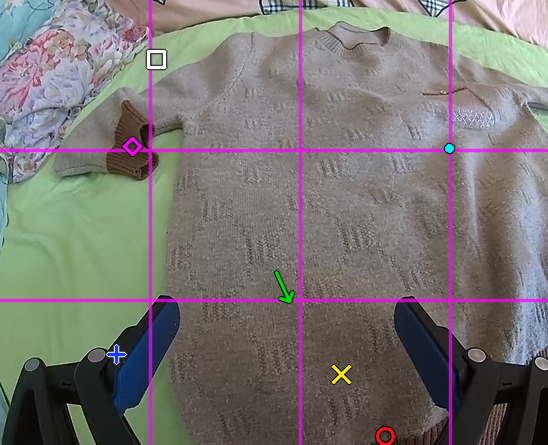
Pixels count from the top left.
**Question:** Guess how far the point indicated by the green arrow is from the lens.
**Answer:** 16.1 centimetres

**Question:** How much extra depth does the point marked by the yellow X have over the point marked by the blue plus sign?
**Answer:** 6.3 centimetres

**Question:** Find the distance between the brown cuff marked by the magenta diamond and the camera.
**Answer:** 24.8 centimetres

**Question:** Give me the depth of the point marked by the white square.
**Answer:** 41.4 centimetres

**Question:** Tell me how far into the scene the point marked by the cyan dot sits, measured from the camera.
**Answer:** 22.5 centimetres

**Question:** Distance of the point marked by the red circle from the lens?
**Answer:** 10.5 centimetres

